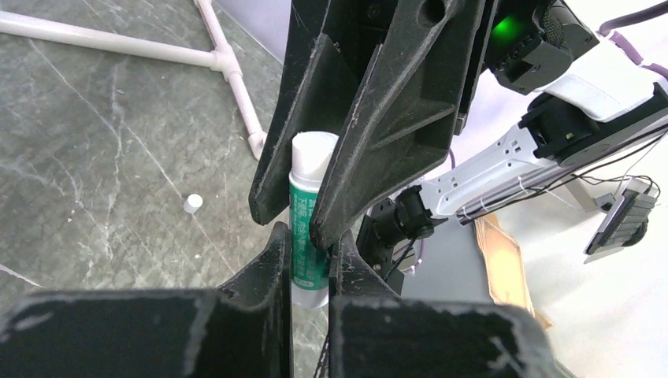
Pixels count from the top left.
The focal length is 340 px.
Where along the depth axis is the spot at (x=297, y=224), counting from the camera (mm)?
117
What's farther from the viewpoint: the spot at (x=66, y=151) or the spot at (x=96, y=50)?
spot at (x=96, y=50)
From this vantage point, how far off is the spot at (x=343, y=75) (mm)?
138
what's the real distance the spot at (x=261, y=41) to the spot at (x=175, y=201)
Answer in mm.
503
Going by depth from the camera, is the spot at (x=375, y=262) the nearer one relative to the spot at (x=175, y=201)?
No
